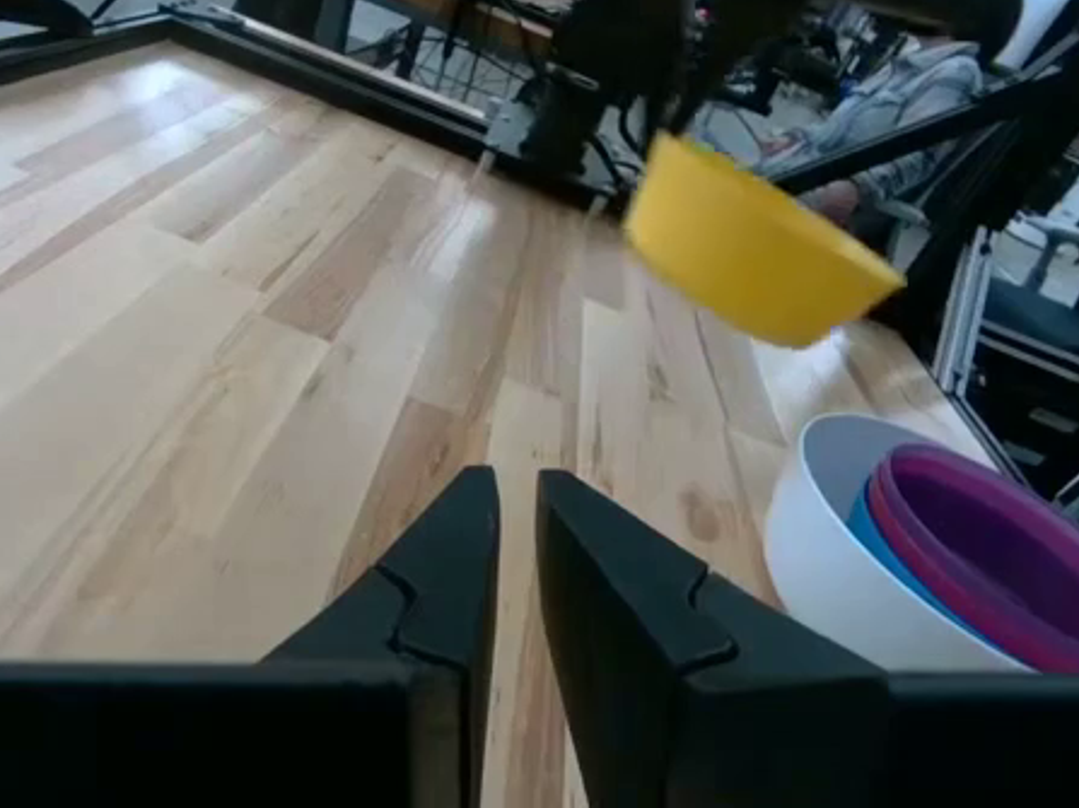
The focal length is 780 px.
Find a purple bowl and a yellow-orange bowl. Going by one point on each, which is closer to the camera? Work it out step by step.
Purple bowl: at (1015, 568), depth: about 35.7 cm
Yellow-orange bowl: at (725, 237), depth: about 30.3 cm
Compare the depths: 30.3 < 35.7
Closer: yellow-orange bowl
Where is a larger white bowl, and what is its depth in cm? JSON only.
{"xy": [843, 594], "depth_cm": 29.2}
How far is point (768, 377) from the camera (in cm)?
56.8
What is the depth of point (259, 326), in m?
0.38
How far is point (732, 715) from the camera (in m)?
0.05
